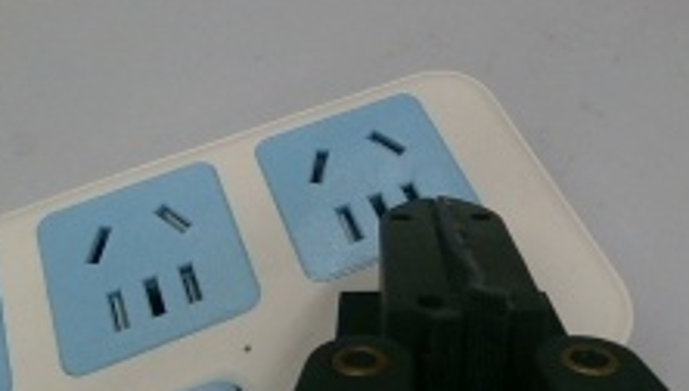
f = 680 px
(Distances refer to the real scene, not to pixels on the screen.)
### Report the point-to-point distance between point (x=681, y=44) and point (x=51, y=218).
~6.1 inches

### Which is farther out, point (x=181, y=128) or point (x=336, y=290)?
point (x=181, y=128)

### Please determine whether point (x=566, y=302) is closer to the camera than point (x=380, y=361). (yes/no)
no

### what is distance between point (x=380, y=361) and point (x=147, y=383)
~2.0 inches

### Hey, which is nearer the camera, point (x=681, y=44) or point (x=51, y=218)?
point (x=51, y=218)

### What depth does the camera see point (x=147, y=383) at?
~4.2 inches

### Give the 3D distance separating point (x=181, y=128) and point (x=336, y=290).
~3.0 inches

